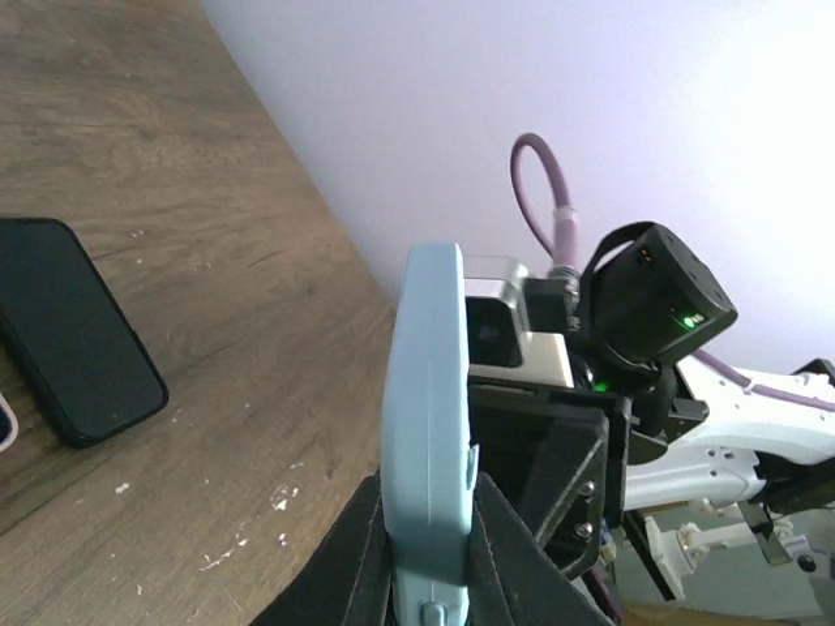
To aim directly at the phone case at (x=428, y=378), the end effector must shift, in its own camera frame, up.
